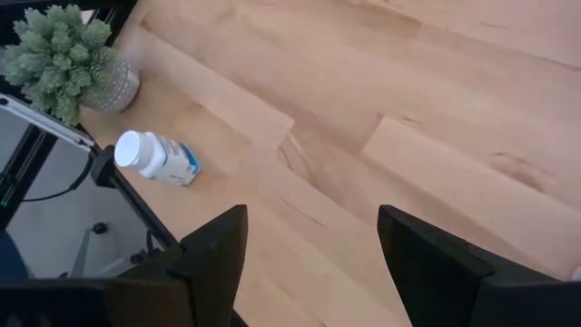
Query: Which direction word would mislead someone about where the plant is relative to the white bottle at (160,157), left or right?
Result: right
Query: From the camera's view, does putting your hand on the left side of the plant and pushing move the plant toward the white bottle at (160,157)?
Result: yes
